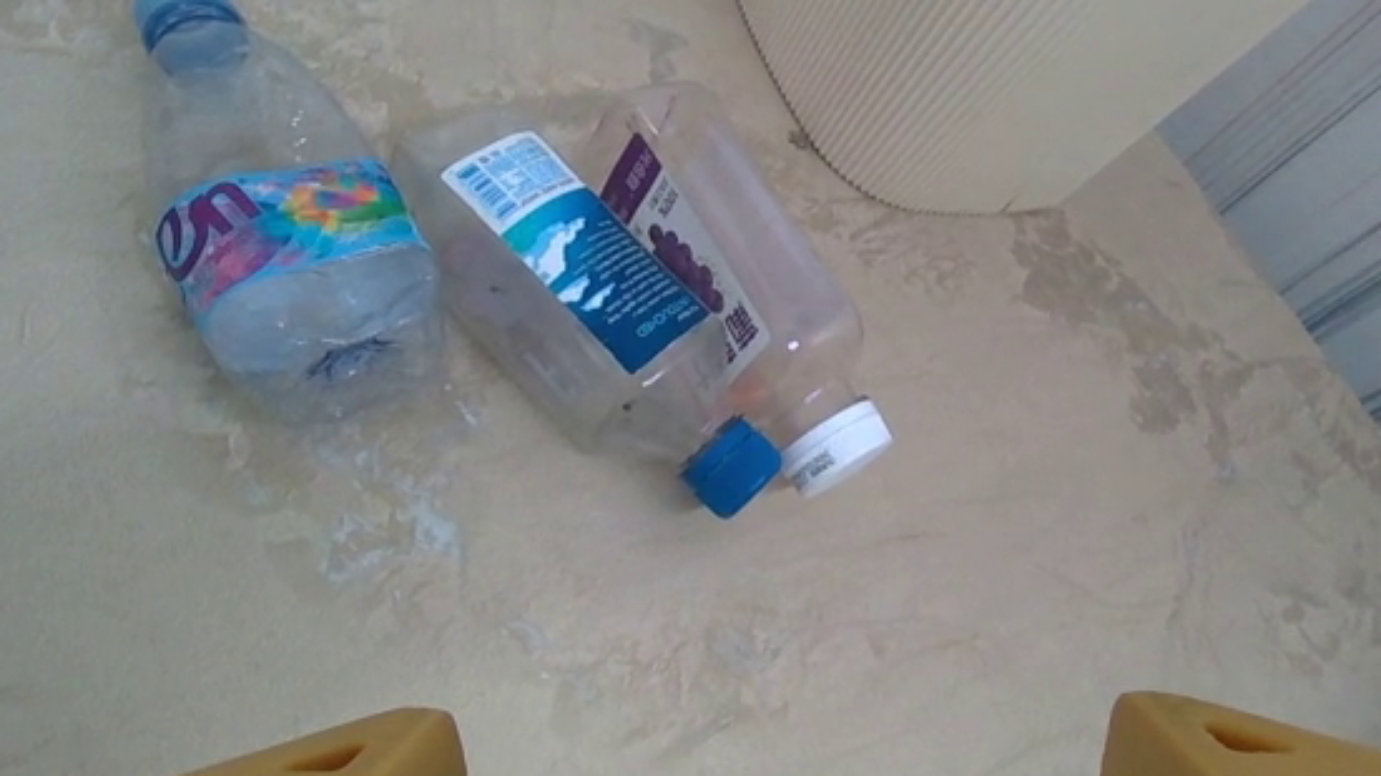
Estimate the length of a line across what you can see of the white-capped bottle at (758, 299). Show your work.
Actual size ≈ 15.7 cm
Opposite edges: (625, 95), (865, 463)
Size in the image = √((865 − 625)² + (463 − 95)²) = 439 px
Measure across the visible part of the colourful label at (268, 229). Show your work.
Actual size ≈ 6.8 cm
Opposite edges: (163, 266), (396, 186)
Size in the image = √((396 − 163)² + (266 − 186)²) = 246 px
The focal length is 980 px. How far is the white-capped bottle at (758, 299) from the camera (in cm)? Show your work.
Depth = focal length × actual size ÷ size in the image = 980 × 15.7 ÷ 439 = 35.0 cm
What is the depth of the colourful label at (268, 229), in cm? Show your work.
Depth = focal length × actual size ÷ size in the image = 980 × 6.8 ÷ 246 = 27.1 cm
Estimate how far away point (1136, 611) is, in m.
0.431
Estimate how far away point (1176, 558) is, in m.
0.462
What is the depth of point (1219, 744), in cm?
7.8
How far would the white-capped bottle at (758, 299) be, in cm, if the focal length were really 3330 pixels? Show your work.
Depth = focal length × actual size ÷ size in the image = 3330 × 15.7 ÷ 439 = 119.1 cm
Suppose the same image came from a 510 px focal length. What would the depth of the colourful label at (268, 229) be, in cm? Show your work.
Depth = focal length × actual size ÷ size in the image = 510 × 6.8 ÷ 246 = 14.1 cm
